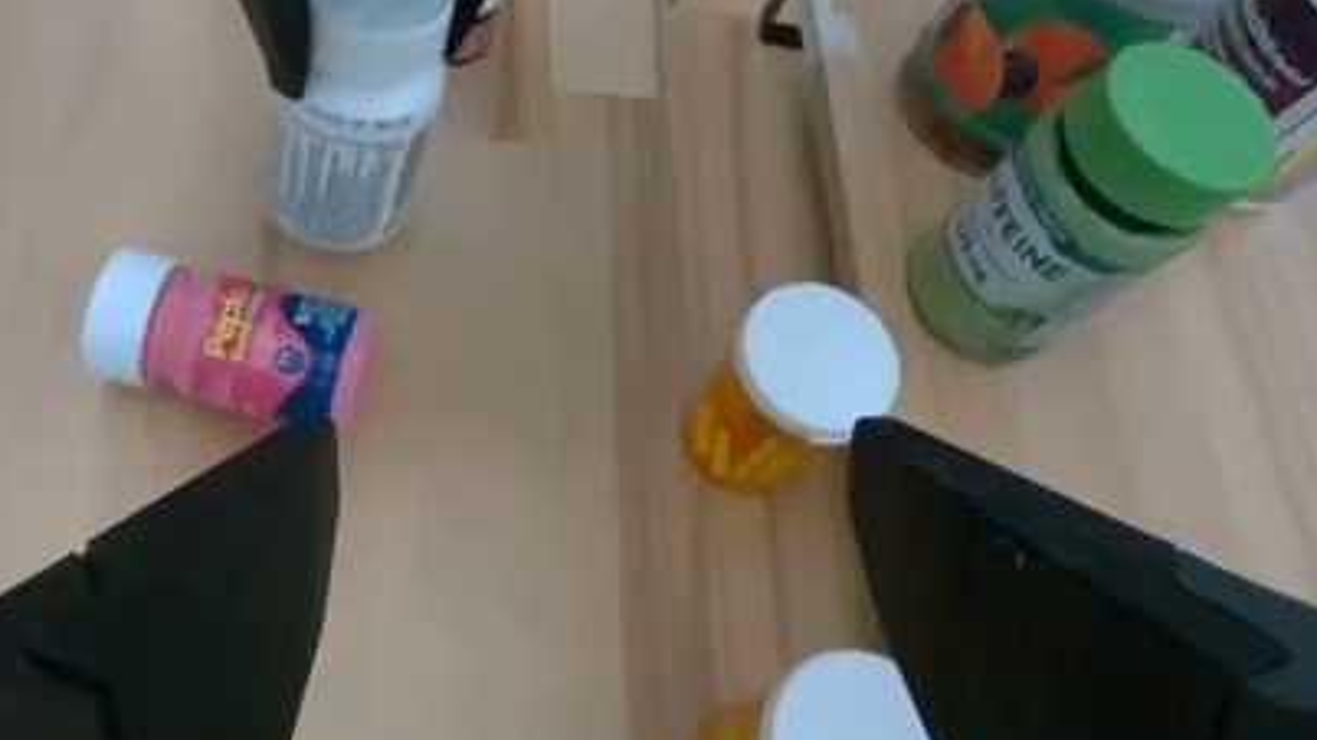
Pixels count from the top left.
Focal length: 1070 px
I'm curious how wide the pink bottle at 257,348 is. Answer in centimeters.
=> Looks like 3.6 cm.
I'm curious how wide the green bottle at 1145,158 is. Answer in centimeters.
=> Looks like 4.5 cm.
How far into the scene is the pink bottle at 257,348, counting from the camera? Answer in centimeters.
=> 29.2 cm, roughly.
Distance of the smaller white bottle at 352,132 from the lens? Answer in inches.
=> The camera is 11.6 in from the smaller white bottle at 352,132.
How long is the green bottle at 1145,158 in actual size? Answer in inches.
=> I make the green bottle at 1145,158 about 4.1 in.
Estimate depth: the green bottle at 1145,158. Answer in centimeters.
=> 24.3 cm, roughly.
